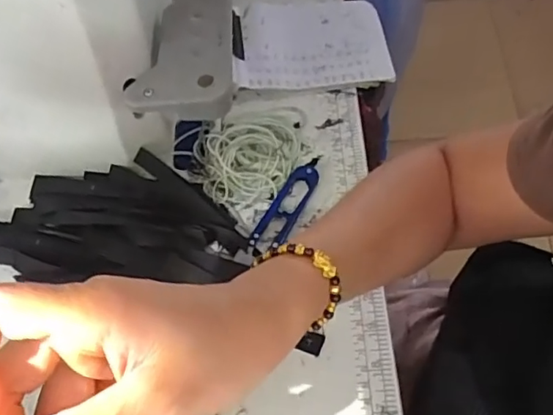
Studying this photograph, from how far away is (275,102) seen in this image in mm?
465

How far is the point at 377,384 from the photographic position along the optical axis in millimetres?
346

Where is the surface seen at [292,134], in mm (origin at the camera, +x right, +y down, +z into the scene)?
(14, -60, 447)

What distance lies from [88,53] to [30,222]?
0.142 meters

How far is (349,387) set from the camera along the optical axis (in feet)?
1.143

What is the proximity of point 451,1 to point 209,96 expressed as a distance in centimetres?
124.7

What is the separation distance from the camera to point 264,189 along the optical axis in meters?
0.422

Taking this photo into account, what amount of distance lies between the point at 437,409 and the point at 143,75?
1.092 ft

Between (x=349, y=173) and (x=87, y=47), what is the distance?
8.16 inches

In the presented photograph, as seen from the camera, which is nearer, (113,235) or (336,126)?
(113,235)

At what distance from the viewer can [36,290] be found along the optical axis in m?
0.184

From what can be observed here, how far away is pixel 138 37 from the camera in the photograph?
0.358 meters

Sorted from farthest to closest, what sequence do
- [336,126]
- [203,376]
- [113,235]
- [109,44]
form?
[336,126], [113,235], [109,44], [203,376]

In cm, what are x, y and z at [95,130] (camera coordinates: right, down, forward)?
(-12.7, -5.4, 38.8)

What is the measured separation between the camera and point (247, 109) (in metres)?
0.466

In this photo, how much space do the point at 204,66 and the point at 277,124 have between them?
10.2cm

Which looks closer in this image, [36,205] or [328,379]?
[328,379]

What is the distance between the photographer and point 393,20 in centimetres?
78.8

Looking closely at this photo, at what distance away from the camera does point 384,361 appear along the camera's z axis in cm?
35.3

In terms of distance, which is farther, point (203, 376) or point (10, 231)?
point (10, 231)

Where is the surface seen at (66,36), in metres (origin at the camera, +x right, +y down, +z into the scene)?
(-0.124, -0.101, 0.327)

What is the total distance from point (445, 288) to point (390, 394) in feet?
0.799

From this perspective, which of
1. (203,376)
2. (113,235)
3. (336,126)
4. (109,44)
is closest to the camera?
(203,376)
